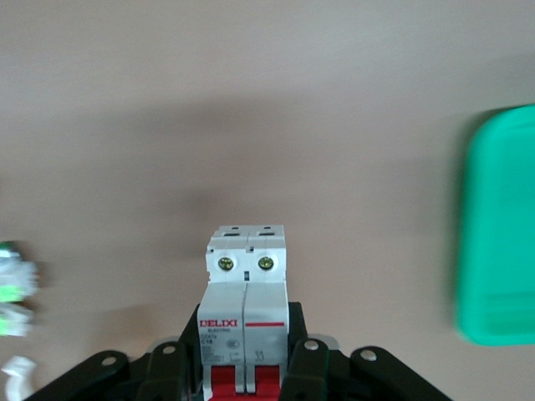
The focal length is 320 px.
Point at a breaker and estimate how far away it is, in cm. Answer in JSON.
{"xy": [242, 315], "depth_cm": 12.5}
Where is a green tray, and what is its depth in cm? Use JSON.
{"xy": [496, 262], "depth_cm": 35.5}
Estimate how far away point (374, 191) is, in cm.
33.2
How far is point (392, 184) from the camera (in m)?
0.329
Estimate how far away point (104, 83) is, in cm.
30.3
